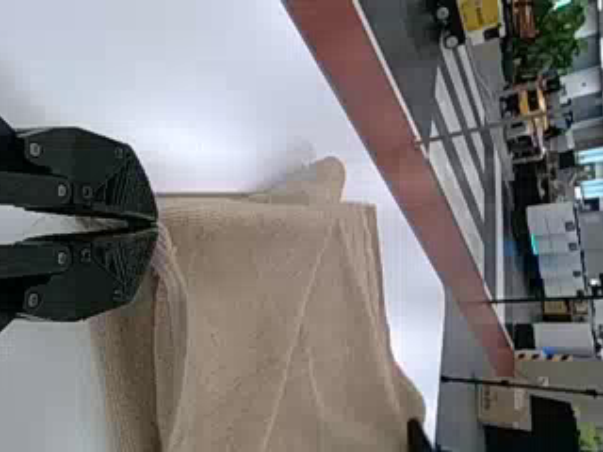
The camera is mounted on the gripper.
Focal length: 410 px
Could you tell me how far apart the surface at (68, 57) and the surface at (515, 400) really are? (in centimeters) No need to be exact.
~482cm
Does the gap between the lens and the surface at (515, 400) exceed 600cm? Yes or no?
no
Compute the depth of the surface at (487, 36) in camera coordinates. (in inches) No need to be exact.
~186in
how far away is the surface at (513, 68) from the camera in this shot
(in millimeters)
~8870mm
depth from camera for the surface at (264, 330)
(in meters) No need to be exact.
~0.34m
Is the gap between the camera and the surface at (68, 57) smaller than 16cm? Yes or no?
no
